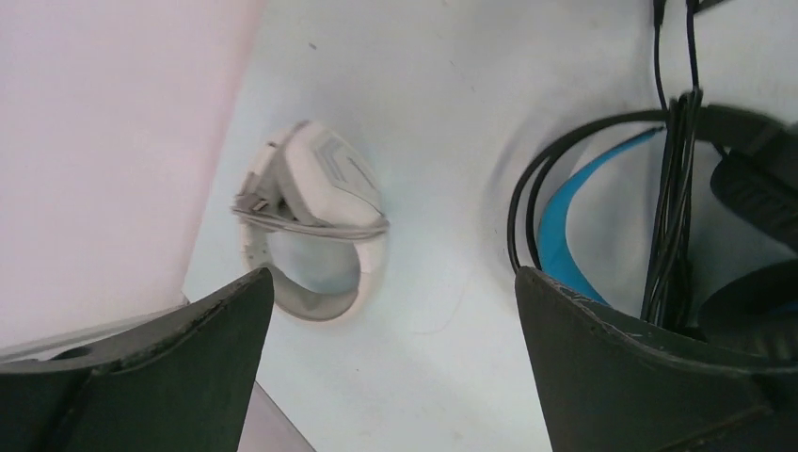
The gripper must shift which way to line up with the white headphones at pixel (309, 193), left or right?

left

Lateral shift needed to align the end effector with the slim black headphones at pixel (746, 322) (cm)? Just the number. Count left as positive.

-18.4

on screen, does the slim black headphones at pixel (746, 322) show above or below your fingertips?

Below

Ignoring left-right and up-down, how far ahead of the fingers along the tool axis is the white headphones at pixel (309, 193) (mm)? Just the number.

163

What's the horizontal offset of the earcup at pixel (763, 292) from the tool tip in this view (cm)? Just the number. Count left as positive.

-19.5

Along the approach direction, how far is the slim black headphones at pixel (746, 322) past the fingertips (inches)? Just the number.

0.5

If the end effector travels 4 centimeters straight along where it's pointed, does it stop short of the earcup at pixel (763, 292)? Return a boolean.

False

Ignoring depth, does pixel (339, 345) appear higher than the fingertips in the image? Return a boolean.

False

